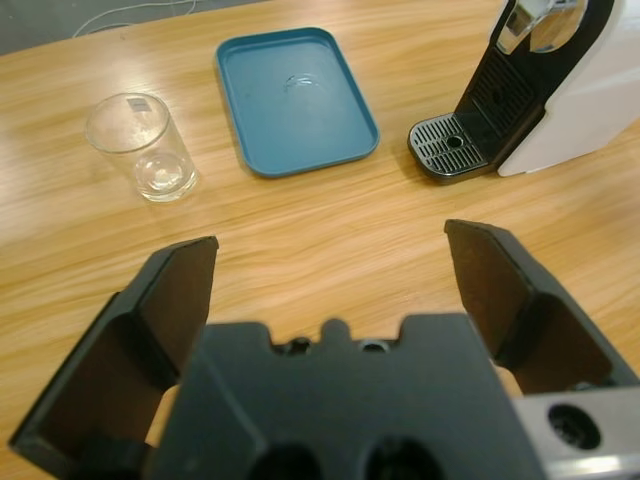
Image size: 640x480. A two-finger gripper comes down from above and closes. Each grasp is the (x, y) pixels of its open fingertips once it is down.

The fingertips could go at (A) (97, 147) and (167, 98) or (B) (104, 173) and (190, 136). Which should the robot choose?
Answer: B

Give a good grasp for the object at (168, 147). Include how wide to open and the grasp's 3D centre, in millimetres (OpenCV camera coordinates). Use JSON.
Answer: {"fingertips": [[98, 166], [184, 123]], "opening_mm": 90, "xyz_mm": [-180, -113, 290]}

